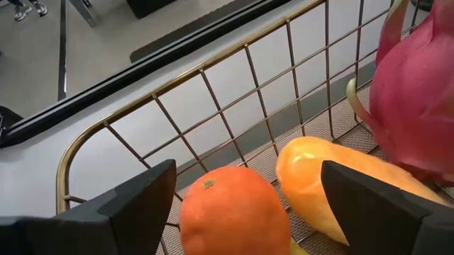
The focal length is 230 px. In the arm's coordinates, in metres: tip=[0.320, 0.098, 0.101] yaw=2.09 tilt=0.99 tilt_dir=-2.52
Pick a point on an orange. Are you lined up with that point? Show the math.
Orange: at (234, 212)
Where the gripper would land if lowered vertically: (254, 189)
Error right in the image ≈ -0.011 m
Error up in the image ≈ -0.013 m
Image right, in the arm's axes = (cos(yaw), sin(yaw)) = (cos(2.09), sin(2.09)) = (-0.496, 0.868)
Image up, in the arm's axes = (-sin(yaw), cos(yaw)) = (-0.868, -0.496)
Move = error right × image right + error up × image up = -0.011 × (-0.496, 0.868) + (-0.013) × (-0.868, -0.496) = (0.017, -0.003) m
Target = tip + move = (0.320, 0.098) + (0.017, -0.003) = (0.337, 0.095) m
Distance to move = √(0.017² + (-0.003)²) = 0.017 m
Lined up (within 0.02 m)? 0.017 < 0.02, so yes
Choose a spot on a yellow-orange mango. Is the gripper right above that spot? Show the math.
Yellow-orange mango: at (306, 177)
Where the gripper would land if lowered vertically: (254, 189)
Error right in the image ≈ 0.032 m
Error up in the image ≈ 0.009 m
Image right, in the arm's axes = (cos(yaw), sin(yaw)) = (cos(2.09), sin(2.09)) = (-0.496, 0.868)
Image up, in the arm's axes = (-sin(yaw), cos(yaw)) = (-0.868, -0.496)
Move = error right × image right + error up × image up = 0.032 × (-0.496, 0.868) + 0.009 × (-0.868, -0.496) = (-0.024, 0.023) m
Target = tip + move = (0.320, 0.098) + (-0.024, 0.023) = (0.296, 0.121) m
Distance to move = √((-0.024)² + 0.023²) = 0.033 m
Lined up (within 0.02 m)? 0.033 ≥ 0.02, so no
